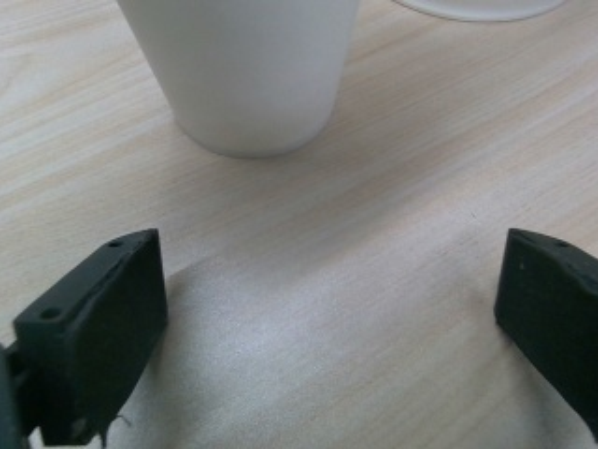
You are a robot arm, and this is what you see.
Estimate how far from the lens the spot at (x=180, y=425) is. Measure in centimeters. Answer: 9.2
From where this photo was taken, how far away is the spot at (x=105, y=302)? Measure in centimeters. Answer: 6.5
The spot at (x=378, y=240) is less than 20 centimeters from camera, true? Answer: Yes.
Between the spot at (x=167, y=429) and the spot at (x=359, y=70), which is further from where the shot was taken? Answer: spot at (x=359, y=70)
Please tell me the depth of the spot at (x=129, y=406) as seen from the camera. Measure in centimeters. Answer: 9.3
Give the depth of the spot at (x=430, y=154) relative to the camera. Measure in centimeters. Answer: 13.0
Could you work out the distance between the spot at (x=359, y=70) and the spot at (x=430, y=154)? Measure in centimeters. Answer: 4.4
